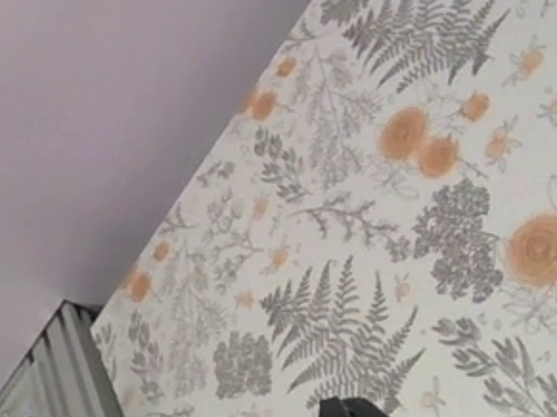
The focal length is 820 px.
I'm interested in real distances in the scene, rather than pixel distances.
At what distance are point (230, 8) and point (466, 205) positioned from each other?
0.346m

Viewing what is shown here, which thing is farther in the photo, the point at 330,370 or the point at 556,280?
the point at 330,370

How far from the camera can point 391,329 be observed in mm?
536

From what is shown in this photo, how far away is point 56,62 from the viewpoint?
72.6 centimetres

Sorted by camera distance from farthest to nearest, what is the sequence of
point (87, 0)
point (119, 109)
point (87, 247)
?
point (87, 247) > point (119, 109) > point (87, 0)

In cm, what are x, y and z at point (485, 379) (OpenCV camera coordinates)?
(10.7, 9.1, 47.5)

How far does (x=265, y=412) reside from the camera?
23.10 inches

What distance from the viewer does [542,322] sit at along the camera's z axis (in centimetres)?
46.4

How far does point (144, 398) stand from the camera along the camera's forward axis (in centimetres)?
69.4

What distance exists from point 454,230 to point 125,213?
1.326 ft

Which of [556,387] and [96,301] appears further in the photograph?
[96,301]

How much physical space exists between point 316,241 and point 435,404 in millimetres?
162

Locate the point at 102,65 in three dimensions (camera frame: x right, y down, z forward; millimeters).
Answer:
(-165, -133, 747)

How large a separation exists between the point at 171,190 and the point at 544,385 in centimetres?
47.8

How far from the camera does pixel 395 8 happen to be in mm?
653

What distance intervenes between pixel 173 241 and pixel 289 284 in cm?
17.5

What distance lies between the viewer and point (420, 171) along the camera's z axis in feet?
1.870

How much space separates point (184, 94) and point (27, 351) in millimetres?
329

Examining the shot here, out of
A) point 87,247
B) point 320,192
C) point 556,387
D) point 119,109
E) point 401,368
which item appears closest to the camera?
point 556,387

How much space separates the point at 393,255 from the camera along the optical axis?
0.557m

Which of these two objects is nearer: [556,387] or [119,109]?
[556,387]

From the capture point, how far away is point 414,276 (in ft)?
1.767

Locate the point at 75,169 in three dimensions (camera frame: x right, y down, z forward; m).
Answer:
(-0.200, -0.038, 0.788)
